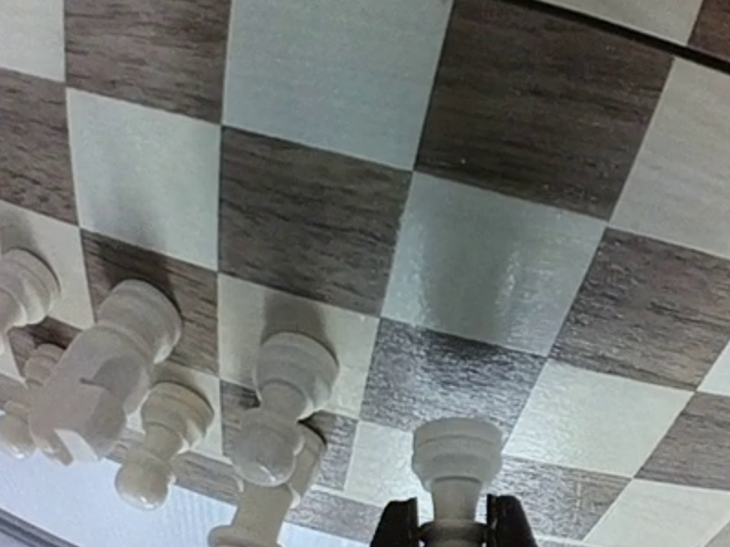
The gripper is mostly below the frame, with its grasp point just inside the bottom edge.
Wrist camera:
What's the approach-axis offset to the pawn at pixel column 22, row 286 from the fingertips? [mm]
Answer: Roughly 29mm
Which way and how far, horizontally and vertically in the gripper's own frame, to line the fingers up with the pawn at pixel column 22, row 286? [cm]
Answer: Left by 8.8cm, then up by 2.6cm
